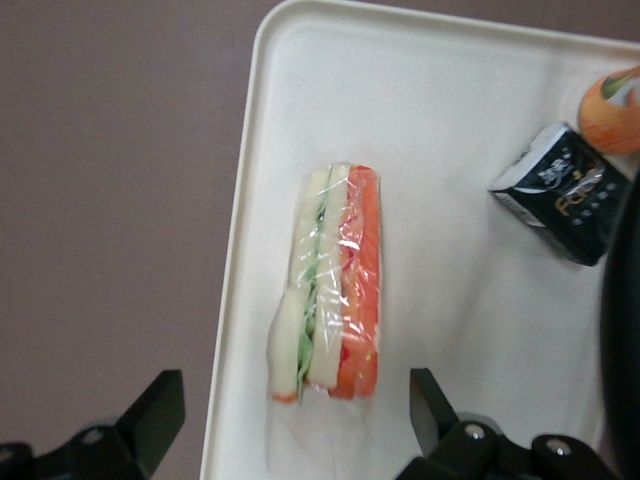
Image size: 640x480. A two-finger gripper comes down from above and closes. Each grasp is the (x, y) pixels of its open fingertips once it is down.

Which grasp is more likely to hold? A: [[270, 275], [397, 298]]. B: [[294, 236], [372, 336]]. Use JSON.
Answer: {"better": "A", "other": "finger_hits_object"}

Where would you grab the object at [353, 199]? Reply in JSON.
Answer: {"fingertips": [[269, 267], [398, 277]]}

